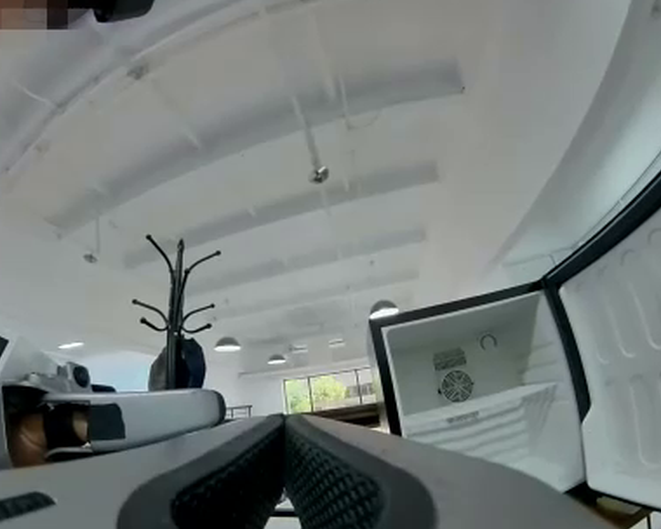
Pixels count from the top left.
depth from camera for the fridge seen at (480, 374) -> around 74.4 cm
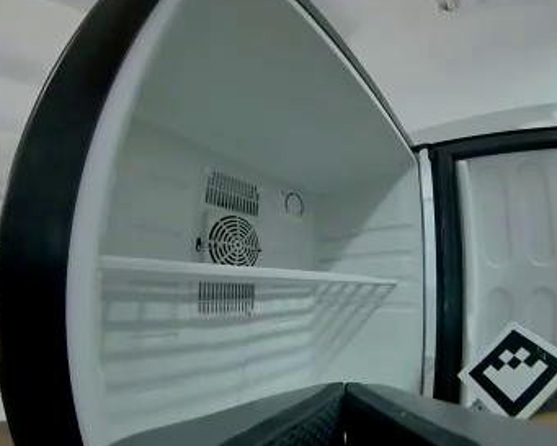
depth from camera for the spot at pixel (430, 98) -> around 204.9 cm
